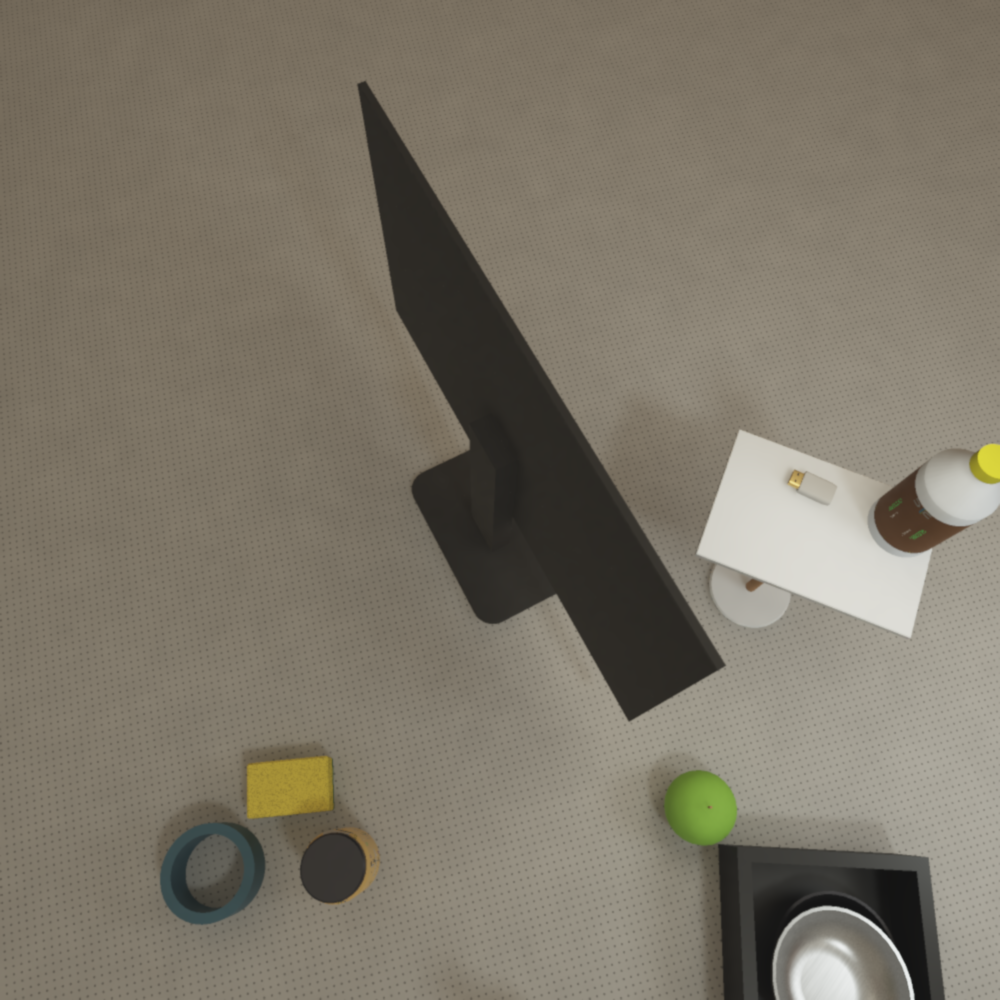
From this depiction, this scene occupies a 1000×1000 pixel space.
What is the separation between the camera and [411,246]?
2.666ft

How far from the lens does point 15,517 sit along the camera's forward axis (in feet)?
3.466

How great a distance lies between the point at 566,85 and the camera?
132.2 centimetres

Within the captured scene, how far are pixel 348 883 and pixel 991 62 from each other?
1538 millimetres

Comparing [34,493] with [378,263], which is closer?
[34,493]

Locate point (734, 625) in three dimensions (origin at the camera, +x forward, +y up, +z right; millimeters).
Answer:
(1028, -154, 288)

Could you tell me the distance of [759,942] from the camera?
0.905 m

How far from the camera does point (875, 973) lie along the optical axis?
2.853 ft

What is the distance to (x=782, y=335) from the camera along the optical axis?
3.846 ft

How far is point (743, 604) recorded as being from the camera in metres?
1.029

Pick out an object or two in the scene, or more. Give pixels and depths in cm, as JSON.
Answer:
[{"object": "sponge", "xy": [290, 787], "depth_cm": 91.7}, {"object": "jar", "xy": [339, 865], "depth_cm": 82.5}]

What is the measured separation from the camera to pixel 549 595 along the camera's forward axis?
1.027 meters

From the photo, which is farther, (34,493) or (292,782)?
(34,493)

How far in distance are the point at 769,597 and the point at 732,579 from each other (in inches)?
1.94

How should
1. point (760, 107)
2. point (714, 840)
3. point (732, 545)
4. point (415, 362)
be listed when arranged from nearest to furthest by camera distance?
point (732, 545) → point (714, 840) → point (415, 362) → point (760, 107)

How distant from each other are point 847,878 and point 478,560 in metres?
0.550

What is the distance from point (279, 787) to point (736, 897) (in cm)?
49.8

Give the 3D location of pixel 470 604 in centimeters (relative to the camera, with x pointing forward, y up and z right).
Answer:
(102.2, -12.8, -3.6)
